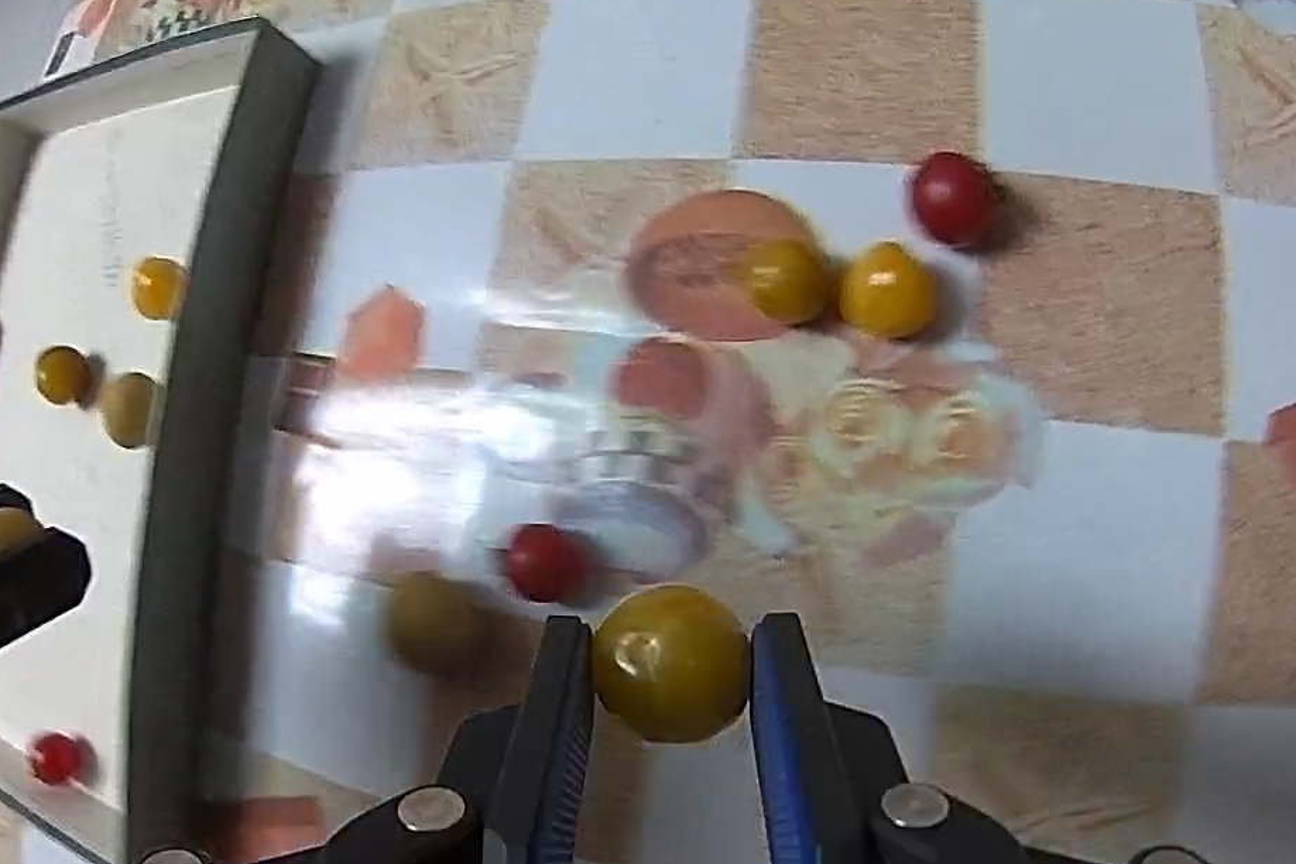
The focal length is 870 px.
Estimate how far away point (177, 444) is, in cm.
23.7
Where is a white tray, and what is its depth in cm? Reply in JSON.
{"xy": [236, 254], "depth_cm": 25.5}
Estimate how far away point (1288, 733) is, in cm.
16.3
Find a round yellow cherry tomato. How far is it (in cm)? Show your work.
Location: (671, 664)
Endpoints: (670, 585), (670, 743)
Apparent size = 743 − 585 = 158 px
Physical size ≈ 2.2 cm
Distance = focal length × physical size ÷ apparent size = 870 × 2.2 ÷ 158 = 12.1 cm
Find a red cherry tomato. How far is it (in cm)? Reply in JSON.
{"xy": [542, 561], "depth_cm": 21.0}
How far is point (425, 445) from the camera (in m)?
0.241
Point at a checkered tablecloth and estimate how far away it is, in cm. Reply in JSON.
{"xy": [1180, 451], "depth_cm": 18.3}
